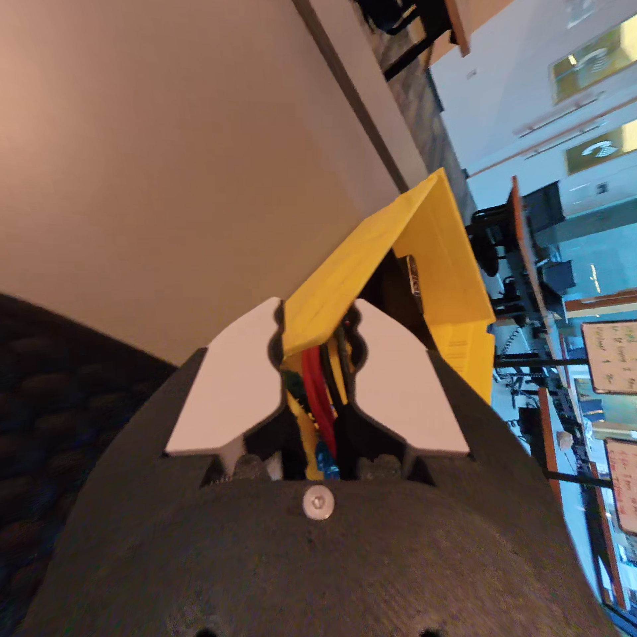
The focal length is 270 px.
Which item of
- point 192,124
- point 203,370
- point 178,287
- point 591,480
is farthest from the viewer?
point 591,480

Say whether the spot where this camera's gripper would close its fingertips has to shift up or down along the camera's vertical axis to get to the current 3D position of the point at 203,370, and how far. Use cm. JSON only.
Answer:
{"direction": "down", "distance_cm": 2.4}

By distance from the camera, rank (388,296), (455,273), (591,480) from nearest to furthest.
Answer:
1. (388,296)
2. (455,273)
3. (591,480)

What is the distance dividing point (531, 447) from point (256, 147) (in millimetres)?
1559

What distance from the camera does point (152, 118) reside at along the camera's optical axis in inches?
6.78

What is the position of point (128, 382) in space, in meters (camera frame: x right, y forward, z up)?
(-0.090, 0.126, -0.030)

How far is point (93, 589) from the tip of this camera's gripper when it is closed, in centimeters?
12.0

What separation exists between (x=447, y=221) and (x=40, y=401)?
35.8 centimetres

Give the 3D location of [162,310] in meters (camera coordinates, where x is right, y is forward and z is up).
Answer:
(-0.093, 0.159, 0.005)

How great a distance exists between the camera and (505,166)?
4053mm

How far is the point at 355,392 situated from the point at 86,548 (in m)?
0.062

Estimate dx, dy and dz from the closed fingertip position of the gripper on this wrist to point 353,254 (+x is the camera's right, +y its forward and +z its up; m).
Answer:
(0.027, 0.065, 0.042)

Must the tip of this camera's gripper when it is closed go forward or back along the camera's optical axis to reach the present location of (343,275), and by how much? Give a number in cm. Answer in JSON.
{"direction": "forward", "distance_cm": 3.4}

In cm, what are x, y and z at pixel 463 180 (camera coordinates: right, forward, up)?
(230.1, 424.6, 219.5)

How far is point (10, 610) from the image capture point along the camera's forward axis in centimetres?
9.1

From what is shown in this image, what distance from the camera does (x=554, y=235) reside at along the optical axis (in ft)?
14.099

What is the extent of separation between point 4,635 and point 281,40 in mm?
449

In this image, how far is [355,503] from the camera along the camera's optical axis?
5.0 cm

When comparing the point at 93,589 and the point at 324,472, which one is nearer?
the point at 93,589

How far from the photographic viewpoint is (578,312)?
11.463 feet

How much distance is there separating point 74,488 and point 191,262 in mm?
127

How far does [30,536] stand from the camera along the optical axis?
0.318ft

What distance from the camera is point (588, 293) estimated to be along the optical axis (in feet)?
14.617

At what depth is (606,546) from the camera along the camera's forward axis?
152.0cm

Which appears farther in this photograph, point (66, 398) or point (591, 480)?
point (591, 480)
